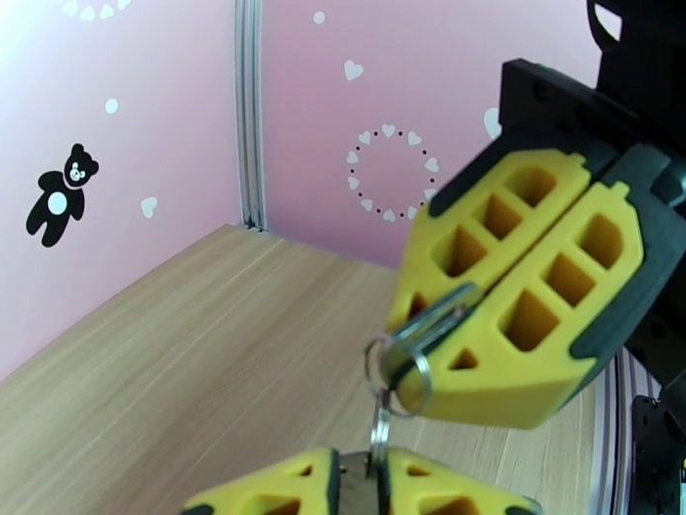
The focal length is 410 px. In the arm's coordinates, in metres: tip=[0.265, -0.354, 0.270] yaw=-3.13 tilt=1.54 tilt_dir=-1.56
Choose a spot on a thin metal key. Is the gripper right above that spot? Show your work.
Thin metal key: at (379, 434)
Spot straight below the gripper: below the image
Offset right in the image ≈ 0.003 m
Offset up in the image ≈ 0.002 m
Image right, in the arm's axes = (cos(yaw), sin(yaw)) = (cos(-3.13), sin(-3.13)) = (-1.000, -0.012)
Image up, in the arm's axes = (-sin(yaw), cos(yaw)) = (0.012, -1.000)
Move = offset right × image right + offset up × image up = 0.003 × (-1.000, -0.012) + 0.002 × (0.012, -1.000) = (-0.003, -0.002) m
Goal = tip + move = (0.265, -0.354) + (-0.003, -0.002) = (0.262, -0.356) m
Length of the move = √((-0.003)² + (-0.002)²) = 0.004 m
Lined up (within 0.02 m)? 0.004 < 0.02, so yes
